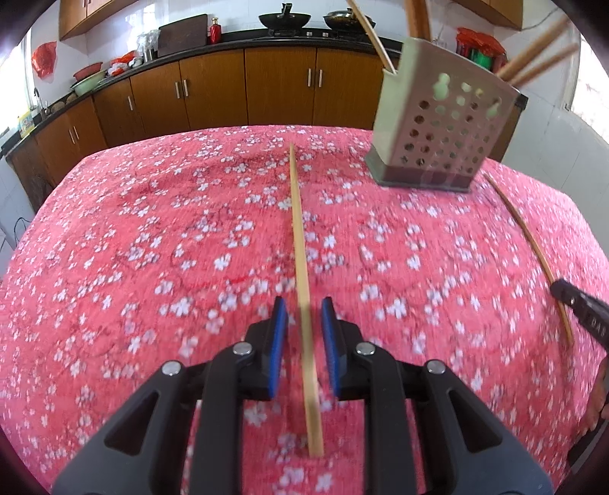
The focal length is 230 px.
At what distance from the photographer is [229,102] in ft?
3.60

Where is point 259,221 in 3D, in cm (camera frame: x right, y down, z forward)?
(-3.3, -2.0, 16.9)

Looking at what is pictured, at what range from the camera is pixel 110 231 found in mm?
158

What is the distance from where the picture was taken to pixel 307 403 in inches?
3.73

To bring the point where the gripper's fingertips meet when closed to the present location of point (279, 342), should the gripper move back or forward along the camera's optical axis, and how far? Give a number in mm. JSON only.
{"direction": "back", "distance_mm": 41}

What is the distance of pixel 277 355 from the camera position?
82mm

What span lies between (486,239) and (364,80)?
1.24 meters

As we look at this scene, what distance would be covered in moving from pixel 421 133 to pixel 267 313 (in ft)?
0.61

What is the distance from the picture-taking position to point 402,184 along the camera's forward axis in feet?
0.68

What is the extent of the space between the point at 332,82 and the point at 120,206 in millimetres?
1254

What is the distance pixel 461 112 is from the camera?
0.470 ft

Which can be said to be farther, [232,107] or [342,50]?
[232,107]

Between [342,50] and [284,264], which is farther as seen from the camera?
[342,50]

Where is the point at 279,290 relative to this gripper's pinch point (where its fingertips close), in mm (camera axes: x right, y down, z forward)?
(-14, -10, 4)

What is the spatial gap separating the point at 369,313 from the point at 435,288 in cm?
5.3

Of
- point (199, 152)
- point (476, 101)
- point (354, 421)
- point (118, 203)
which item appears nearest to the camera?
point (354, 421)

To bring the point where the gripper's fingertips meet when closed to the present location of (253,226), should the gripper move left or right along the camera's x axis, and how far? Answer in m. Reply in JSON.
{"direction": "left", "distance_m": 0.036}

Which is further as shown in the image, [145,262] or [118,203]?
[118,203]

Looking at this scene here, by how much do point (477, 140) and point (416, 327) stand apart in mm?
192

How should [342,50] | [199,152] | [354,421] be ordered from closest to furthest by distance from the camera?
[354,421], [199,152], [342,50]

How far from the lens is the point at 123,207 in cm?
17.7

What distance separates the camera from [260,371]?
71mm

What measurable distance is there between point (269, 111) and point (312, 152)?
116.9cm

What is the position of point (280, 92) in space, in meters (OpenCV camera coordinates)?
(-0.124, -0.856, 1.076)

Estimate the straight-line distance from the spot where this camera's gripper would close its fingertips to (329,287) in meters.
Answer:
0.02

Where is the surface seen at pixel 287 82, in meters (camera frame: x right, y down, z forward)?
(-0.087, -0.894, 1.027)

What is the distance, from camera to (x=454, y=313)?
126 millimetres
